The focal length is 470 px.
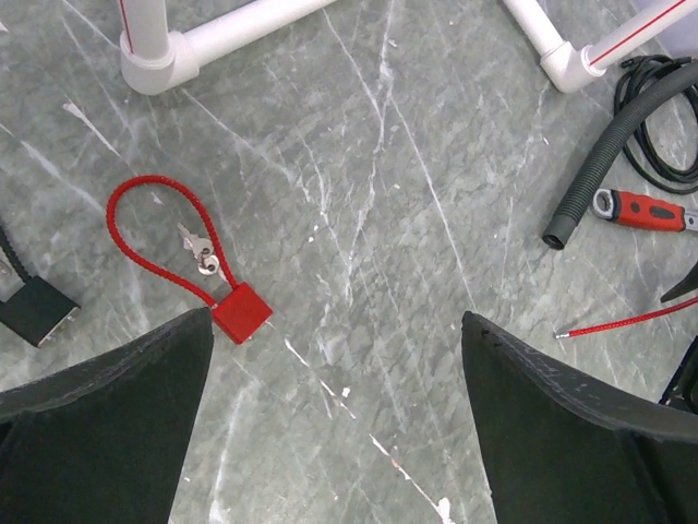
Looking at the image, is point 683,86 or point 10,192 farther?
point 683,86

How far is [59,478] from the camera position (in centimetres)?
7.3

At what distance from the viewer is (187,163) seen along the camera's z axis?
0.353 metres

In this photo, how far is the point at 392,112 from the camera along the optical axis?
1.392ft

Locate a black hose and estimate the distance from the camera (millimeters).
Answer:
[609,147], 476 millimeters

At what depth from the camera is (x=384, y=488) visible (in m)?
0.362

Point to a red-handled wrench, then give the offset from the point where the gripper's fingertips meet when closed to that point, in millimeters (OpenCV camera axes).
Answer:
[652, 213], offset (335, -71, 355)

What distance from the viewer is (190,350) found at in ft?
0.429

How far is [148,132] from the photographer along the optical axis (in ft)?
1.136

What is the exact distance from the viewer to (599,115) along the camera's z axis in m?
0.523

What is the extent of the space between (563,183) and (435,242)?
17.3 centimetres

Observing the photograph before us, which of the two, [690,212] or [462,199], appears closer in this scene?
[462,199]

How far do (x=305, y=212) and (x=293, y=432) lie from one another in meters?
0.169

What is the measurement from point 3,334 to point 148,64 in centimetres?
19.3

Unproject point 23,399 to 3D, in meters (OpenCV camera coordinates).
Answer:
(-0.056, 0.024, 0.081)

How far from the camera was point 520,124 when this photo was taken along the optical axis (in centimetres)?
47.8

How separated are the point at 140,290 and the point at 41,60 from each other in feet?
0.576

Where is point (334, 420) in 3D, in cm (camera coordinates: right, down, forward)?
(-1.1, 12.1, 35.7)

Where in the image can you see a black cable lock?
[36, 311]

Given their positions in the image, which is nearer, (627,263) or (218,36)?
(218,36)
